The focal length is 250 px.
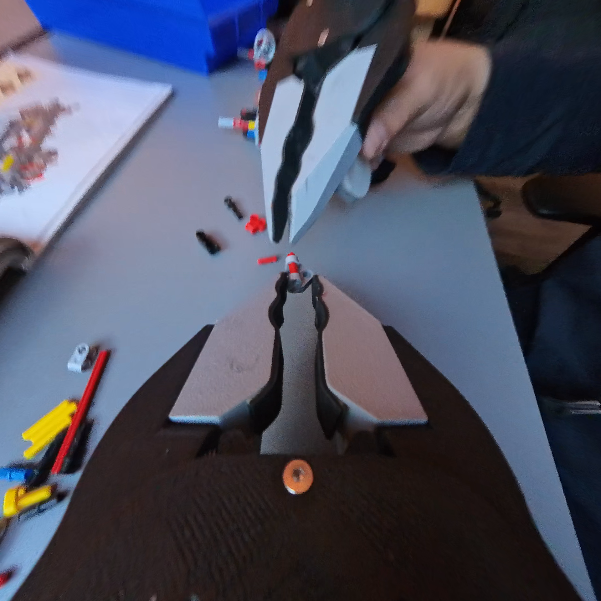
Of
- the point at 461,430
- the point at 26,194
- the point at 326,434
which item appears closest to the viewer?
the point at 461,430

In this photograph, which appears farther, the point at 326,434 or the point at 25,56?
the point at 25,56

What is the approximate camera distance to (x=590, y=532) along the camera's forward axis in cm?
15.9

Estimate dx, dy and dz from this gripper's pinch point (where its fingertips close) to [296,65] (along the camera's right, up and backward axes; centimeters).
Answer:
(-0.2, 13.0, -0.3)

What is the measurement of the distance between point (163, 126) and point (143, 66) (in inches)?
5.60

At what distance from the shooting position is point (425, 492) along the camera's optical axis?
4.8cm

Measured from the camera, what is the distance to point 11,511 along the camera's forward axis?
0.117m

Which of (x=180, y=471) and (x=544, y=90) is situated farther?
(x=544, y=90)

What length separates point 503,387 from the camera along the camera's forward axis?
0.568 ft

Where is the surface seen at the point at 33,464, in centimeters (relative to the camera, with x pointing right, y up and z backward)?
(-14.0, -8.6, -13.2)

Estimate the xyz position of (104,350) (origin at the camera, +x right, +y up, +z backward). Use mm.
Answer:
(-126, -32, -162)

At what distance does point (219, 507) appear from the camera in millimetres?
46

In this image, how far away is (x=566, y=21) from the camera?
0.706 meters

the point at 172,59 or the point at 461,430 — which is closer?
the point at 461,430

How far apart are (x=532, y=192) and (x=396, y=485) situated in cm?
45.3

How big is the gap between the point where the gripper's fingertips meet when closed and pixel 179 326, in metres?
0.092

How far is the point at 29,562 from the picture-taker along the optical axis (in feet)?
0.378

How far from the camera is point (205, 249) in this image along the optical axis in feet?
0.677

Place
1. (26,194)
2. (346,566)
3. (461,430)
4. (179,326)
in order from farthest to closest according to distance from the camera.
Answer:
(26,194) → (179,326) → (461,430) → (346,566)

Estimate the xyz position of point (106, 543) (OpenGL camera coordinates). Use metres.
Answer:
(-0.032, -0.040, -0.041)

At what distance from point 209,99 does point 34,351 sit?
0.326 meters

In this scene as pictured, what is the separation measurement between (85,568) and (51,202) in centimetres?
27.2

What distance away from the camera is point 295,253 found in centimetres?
21.3

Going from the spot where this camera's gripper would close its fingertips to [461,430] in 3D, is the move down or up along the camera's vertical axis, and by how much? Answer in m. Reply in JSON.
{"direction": "down", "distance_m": 0.047}

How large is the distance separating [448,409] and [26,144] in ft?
1.271

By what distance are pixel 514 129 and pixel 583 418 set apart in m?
0.222

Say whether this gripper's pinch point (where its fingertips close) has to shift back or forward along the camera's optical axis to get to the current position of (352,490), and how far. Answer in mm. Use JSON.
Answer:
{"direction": "back", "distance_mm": 104}
